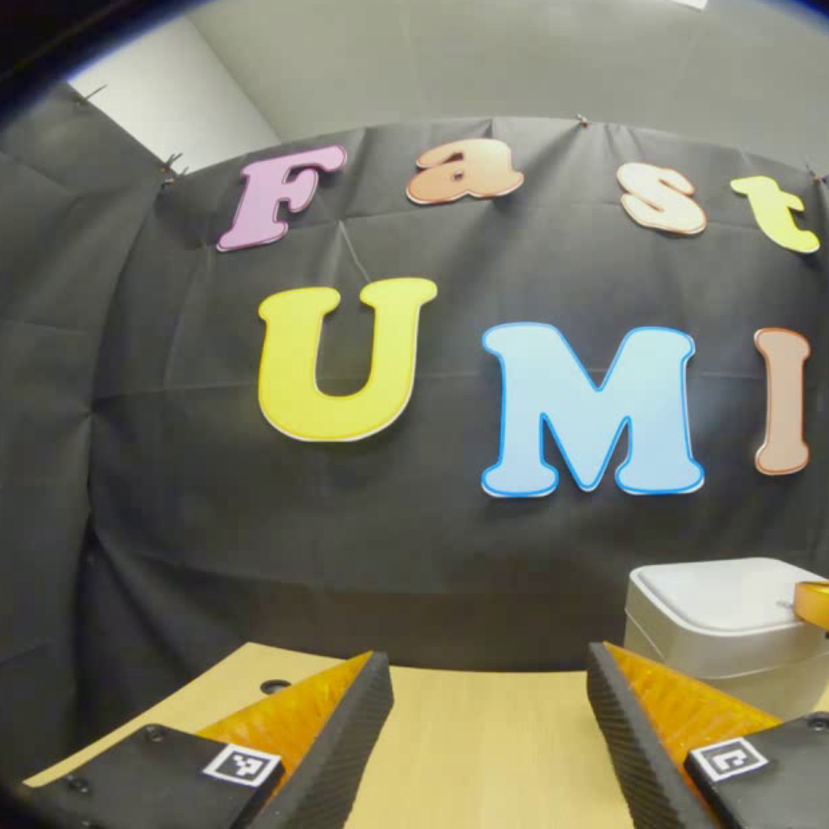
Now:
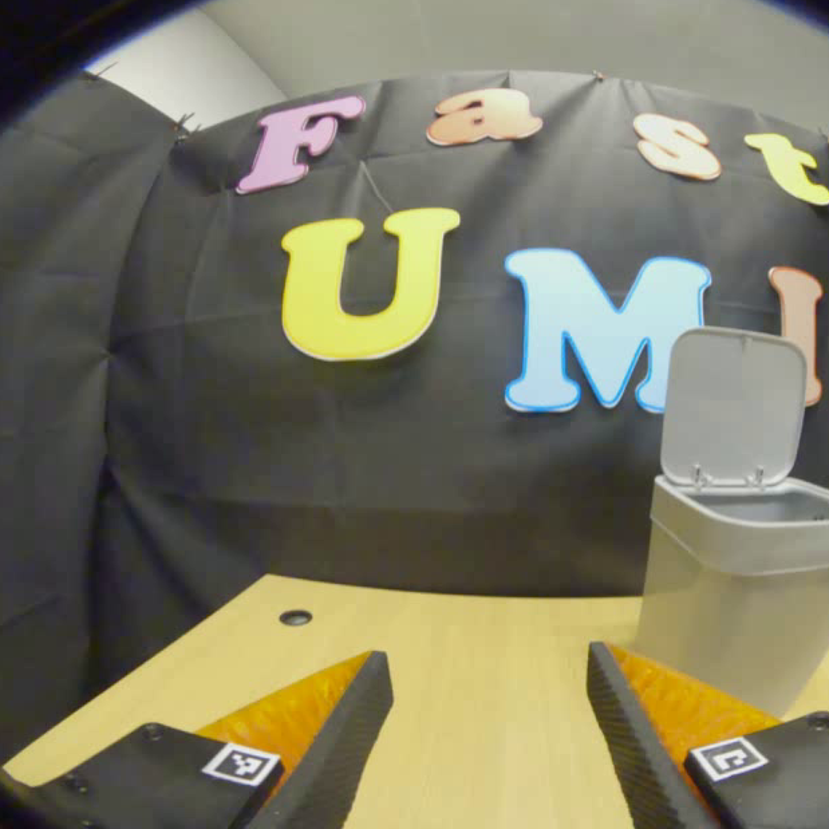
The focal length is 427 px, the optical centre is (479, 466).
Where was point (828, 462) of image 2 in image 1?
[815, 528]
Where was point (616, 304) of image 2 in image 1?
[596, 381]
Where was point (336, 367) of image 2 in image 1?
[313, 447]
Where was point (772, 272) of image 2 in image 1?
[757, 335]
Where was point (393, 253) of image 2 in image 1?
[369, 327]
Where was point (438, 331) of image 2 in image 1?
[415, 411]
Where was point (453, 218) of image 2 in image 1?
[430, 289]
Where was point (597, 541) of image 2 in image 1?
[575, 625]
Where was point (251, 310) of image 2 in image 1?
[228, 381]
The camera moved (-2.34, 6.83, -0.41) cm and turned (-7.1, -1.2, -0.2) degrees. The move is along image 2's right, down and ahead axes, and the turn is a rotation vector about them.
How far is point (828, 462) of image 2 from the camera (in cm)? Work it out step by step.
In image 1: (815, 528)
Lens distortion: too large to triangulate
Depth by eye ≈ 68.2 cm
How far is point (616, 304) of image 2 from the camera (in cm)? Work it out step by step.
In image 1: (596, 381)
Lens distortion: too large to triangulate
Depth by eye ≈ 68.0 cm
